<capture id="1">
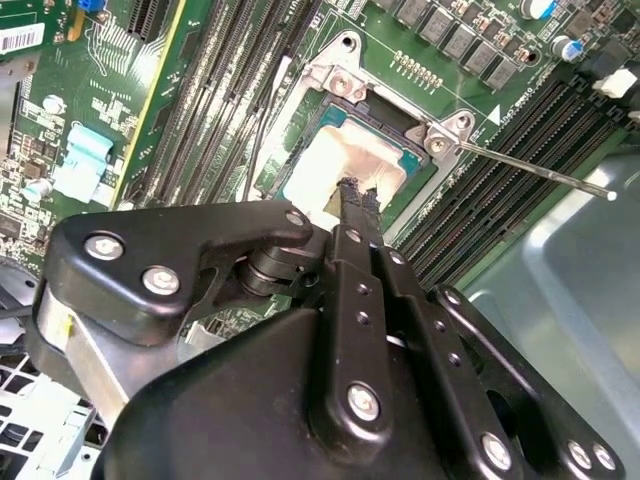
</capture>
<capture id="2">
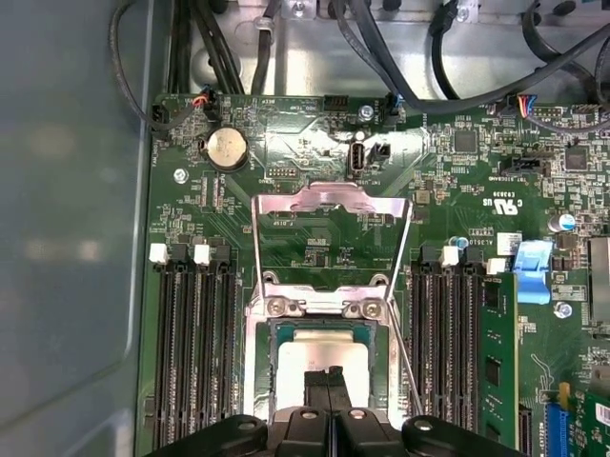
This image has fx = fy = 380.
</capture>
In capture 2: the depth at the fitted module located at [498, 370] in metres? 0.165 metres
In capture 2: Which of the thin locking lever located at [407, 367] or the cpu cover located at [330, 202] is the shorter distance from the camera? The cpu cover
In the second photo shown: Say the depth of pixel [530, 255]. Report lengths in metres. 0.184 metres
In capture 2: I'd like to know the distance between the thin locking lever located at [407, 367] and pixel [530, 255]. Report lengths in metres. 0.081 metres
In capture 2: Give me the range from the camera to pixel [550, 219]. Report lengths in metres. 0.191 metres
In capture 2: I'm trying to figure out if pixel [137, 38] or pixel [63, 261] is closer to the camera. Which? Pixel [63, 261]
